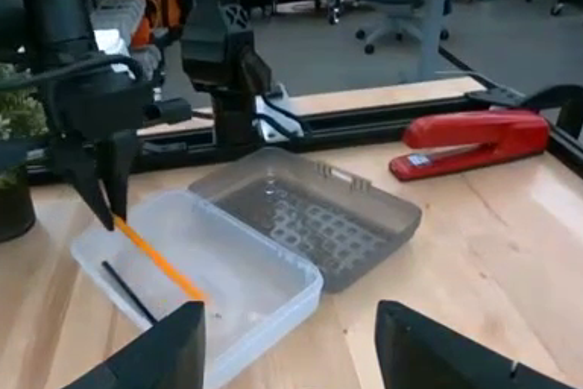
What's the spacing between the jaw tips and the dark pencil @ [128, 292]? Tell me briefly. My estimate: 35.4 cm.
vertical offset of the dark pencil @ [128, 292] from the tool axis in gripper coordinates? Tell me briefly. Move the gripper 14.8 cm down.
